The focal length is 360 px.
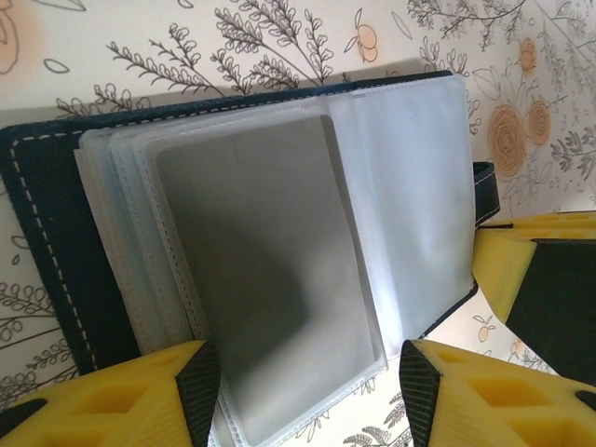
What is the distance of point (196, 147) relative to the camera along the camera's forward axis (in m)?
0.09

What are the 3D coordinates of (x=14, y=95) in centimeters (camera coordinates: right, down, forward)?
(-6.2, -2.8, 7.8)

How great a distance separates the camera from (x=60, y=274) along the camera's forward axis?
8.2 cm

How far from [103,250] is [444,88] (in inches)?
4.99

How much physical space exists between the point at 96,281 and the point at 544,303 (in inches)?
5.63

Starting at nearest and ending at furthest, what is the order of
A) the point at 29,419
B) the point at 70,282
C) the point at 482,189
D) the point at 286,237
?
the point at 29,419, the point at 70,282, the point at 286,237, the point at 482,189

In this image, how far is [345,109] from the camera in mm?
113

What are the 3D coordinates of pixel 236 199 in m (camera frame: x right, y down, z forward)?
(-0.017, -0.006, 0.094)

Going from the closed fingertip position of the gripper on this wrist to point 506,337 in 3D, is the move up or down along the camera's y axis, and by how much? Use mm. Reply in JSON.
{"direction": "down", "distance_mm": 28}

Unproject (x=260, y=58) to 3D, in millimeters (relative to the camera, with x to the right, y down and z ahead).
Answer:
(-13, -51, 111)

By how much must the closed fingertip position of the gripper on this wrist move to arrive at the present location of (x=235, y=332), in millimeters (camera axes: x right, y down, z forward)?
(-19, -6, 2)

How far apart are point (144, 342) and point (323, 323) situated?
0.05 m

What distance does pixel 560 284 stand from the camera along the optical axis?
12.4 cm

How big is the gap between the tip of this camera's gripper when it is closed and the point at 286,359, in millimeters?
13

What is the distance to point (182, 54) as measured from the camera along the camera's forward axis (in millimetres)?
98

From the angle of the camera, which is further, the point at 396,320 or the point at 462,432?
the point at 396,320

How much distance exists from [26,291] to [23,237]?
1.2 centimetres

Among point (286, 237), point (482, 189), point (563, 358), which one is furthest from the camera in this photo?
point (482, 189)

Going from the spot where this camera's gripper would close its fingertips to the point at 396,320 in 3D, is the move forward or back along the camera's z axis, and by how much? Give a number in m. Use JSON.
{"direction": "forward", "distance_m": 0.037}

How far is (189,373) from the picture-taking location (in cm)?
7.5

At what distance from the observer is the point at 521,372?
0.231ft

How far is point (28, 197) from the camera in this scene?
79 millimetres

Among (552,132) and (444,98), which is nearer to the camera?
(444,98)

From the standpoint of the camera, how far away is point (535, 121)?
21.2cm

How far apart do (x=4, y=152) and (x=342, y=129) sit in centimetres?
8.5

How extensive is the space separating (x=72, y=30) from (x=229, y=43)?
0.131ft

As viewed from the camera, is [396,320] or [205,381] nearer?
[205,381]
